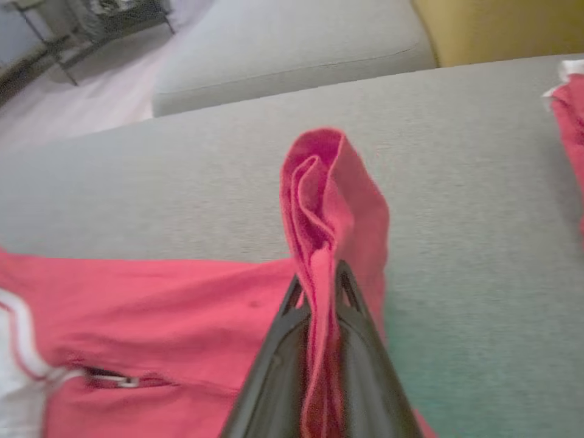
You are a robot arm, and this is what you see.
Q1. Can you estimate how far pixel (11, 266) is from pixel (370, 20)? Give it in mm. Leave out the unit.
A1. 633

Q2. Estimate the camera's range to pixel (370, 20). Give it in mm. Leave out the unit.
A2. 568

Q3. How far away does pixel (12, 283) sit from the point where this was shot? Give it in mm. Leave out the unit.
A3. 240

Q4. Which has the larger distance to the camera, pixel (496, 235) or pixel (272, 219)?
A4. pixel (272, 219)

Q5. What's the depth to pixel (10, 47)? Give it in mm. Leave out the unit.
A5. 2104

